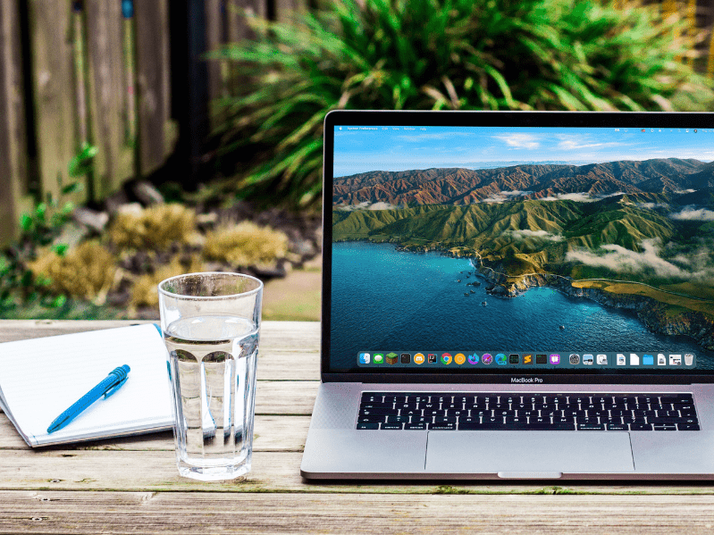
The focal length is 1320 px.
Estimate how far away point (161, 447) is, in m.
1.048
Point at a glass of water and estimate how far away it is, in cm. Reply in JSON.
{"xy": [212, 369], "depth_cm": 98.9}
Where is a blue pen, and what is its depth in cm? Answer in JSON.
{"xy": [92, 397], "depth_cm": 108.3}
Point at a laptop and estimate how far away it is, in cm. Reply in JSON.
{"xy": [526, 297], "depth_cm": 112.0}
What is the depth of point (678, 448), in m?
1.026
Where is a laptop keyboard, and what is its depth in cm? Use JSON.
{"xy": [524, 412], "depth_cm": 107.4}
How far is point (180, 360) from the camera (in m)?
0.983
